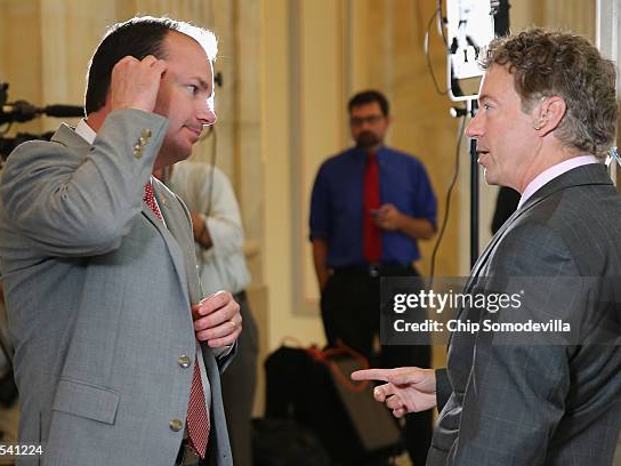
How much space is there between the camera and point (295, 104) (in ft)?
23.9

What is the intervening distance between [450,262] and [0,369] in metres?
3.42

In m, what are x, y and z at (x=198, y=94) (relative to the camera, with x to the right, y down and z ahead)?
(-0.22, -0.27, 1.95)

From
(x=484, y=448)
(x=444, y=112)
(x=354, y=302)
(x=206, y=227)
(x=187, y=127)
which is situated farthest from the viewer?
(x=444, y=112)

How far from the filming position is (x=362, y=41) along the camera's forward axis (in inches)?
285

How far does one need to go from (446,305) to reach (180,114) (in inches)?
25.2

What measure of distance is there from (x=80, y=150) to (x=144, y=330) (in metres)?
0.36

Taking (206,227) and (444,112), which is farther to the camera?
(444,112)

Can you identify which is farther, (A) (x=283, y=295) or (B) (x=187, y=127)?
(A) (x=283, y=295)

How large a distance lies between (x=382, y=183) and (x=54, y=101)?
1959 mm

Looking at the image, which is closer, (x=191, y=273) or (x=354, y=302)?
(x=191, y=273)

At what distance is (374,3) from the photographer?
7200mm

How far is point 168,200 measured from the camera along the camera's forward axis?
208 centimetres

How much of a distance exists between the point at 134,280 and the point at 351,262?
3.68 meters

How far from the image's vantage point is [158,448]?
1.77m

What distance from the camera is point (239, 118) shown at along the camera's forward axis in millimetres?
5304

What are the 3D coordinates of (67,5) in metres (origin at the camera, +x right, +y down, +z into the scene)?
(-1.04, -0.98, 4.29)

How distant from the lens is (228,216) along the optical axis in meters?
4.28

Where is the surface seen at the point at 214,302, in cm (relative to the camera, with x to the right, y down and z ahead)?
(-18, 13, 190)

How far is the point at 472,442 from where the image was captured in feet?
5.40

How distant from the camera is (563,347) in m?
1.63

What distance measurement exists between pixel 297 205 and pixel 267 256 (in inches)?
17.4

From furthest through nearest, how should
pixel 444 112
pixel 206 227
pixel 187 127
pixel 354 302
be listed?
1. pixel 444 112
2. pixel 354 302
3. pixel 206 227
4. pixel 187 127
